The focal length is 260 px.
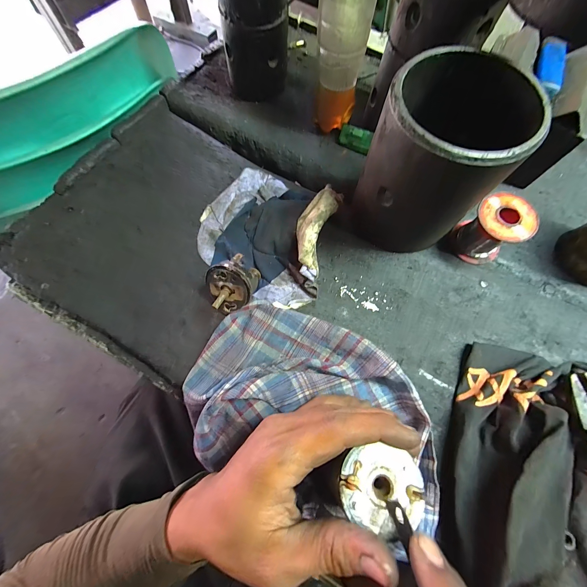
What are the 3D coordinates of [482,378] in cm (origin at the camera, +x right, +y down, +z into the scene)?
(17.7, 8.0, 24.4)

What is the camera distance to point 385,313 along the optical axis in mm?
276

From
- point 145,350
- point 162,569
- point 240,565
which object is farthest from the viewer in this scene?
point 145,350

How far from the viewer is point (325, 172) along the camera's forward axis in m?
0.33

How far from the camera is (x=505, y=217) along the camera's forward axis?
24.8 cm

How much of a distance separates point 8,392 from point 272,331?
1368mm

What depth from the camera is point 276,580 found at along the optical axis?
0.14m

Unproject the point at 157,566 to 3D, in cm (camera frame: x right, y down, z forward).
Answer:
(-9.8, 19.8, 18.9)

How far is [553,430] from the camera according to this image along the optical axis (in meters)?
0.21

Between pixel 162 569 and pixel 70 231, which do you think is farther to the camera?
pixel 70 231

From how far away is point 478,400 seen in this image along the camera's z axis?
23.0 centimetres

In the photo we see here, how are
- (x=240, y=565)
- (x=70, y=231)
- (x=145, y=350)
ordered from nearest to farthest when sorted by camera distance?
(x=240, y=565)
(x=145, y=350)
(x=70, y=231)

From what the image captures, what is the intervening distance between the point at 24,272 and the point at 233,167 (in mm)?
249

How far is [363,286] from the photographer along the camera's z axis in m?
0.28

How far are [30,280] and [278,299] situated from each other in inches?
9.87

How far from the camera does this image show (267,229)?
0.28m

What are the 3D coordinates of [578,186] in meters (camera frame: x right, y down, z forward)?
(0.363, -0.137, 0.332)

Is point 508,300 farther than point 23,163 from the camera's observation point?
No

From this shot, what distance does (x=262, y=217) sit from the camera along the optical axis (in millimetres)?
283

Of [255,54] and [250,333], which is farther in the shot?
[255,54]

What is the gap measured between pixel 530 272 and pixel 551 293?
0.098 ft

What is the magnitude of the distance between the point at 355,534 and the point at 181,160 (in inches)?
15.71

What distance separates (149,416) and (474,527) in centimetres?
44.3
